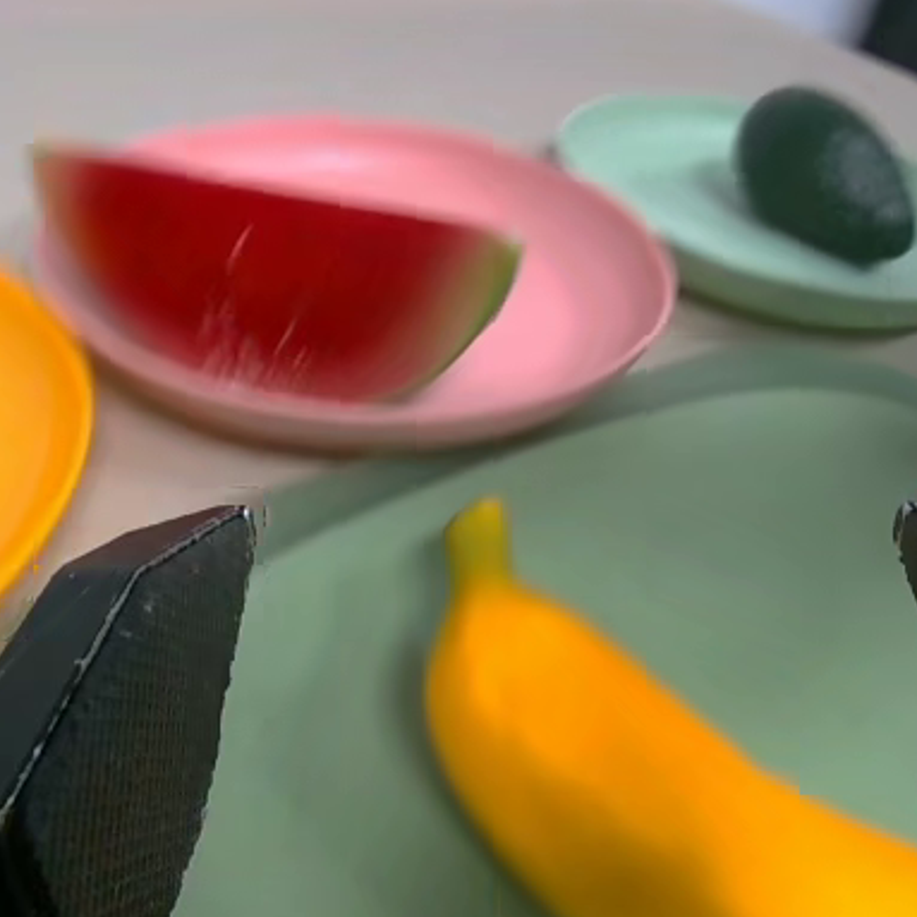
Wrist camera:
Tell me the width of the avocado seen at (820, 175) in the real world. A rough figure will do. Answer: Around 2 in
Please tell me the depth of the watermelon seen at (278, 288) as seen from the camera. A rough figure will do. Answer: Around 10 in
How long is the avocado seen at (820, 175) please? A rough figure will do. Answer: Around 3 in
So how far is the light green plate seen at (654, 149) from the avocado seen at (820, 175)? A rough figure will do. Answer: Around 4 in
